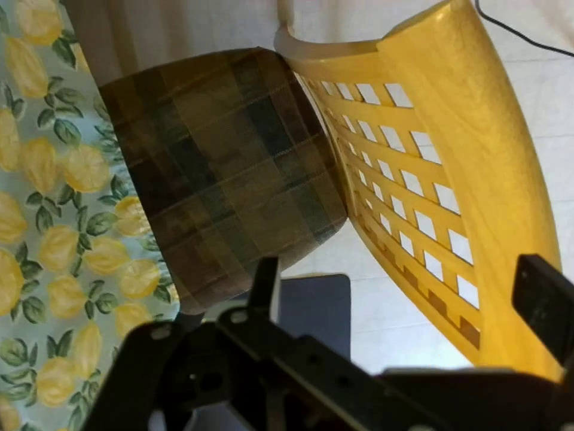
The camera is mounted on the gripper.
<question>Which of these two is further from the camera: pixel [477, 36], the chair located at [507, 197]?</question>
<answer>Given pixel [477, 36] and the chair located at [507, 197], the farther one from the lens is the chair located at [507, 197].</answer>
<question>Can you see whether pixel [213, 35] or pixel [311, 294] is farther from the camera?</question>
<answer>Depth comparison of pixel [213, 35] and pixel [311, 294]: the farther is pixel [311, 294].</answer>
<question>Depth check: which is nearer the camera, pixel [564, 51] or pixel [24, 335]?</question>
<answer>In this photo, of pixel [564, 51] and pixel [24, 335], the one closer to the camera is pixel [24, 335].</answer>
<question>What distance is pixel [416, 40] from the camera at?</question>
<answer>From the lens, pixel [416, 40] is about 287 mm away.</answer>
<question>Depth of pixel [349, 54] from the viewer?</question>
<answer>Pixel [349, 54] lies at roughly 401 mm from the camera.</answer>
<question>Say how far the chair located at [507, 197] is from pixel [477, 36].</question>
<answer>Taking depth into account, the chair located at [507, 197] and pixel [477, 36] are 128 mm apart.</answer>
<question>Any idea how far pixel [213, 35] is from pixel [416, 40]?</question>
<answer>Measured in 3D, the distance from pixel [213, 35] to pixel [416, 40] is 1003 mm.</answer>
